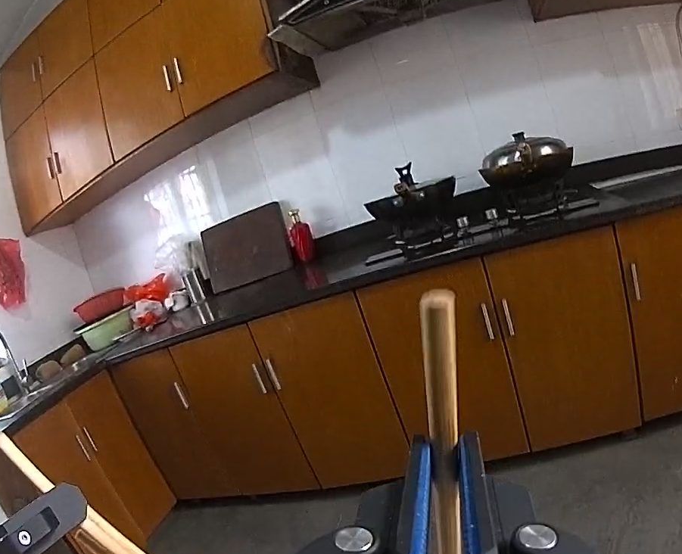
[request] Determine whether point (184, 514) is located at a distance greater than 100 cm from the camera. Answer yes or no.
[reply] yes
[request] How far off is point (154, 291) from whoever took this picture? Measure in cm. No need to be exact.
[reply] about 210 cm
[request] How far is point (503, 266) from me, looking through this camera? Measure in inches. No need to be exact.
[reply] about 47 in
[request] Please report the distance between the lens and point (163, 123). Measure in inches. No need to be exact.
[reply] about 63 in
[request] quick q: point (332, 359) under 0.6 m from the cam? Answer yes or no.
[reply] no
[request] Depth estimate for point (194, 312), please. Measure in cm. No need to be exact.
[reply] about 181 cm
